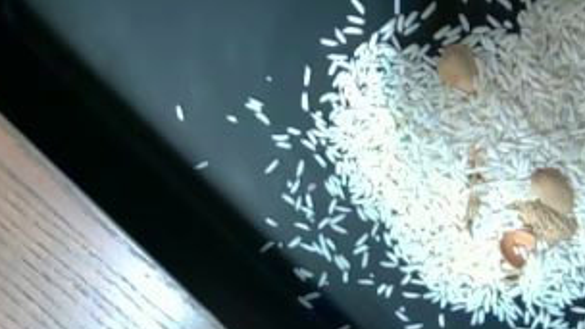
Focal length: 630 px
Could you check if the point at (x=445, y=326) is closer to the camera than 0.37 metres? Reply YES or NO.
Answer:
YES.
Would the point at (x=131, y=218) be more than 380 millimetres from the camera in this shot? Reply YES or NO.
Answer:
NO.
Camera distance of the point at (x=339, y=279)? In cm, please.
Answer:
24.1 centimetres.
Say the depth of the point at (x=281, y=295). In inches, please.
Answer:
9.6 inches.
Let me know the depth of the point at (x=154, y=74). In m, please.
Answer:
0.235 metres.
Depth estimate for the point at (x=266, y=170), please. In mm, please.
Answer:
236 millimetres.
